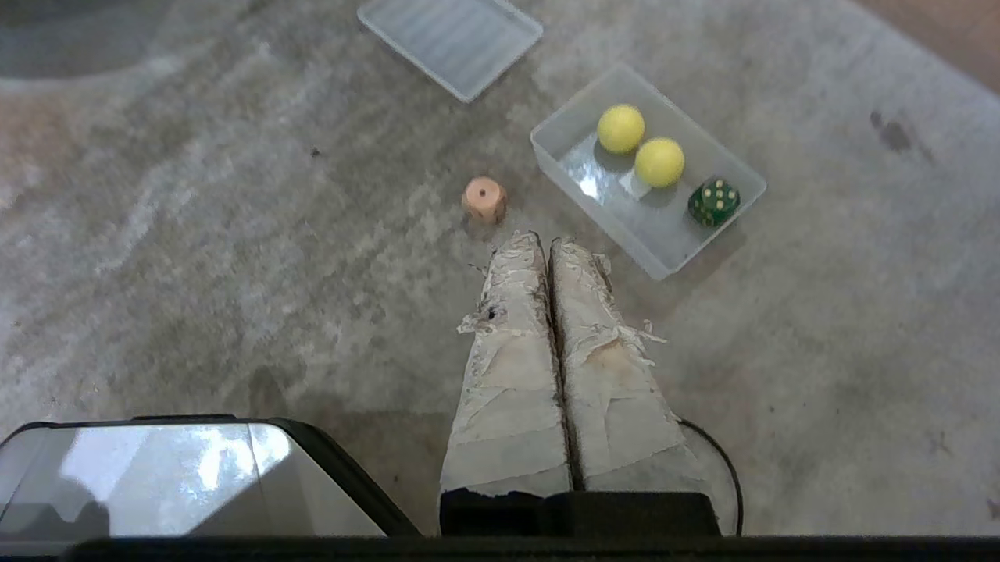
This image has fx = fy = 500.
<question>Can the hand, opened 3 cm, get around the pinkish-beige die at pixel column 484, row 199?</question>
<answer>no</answer>
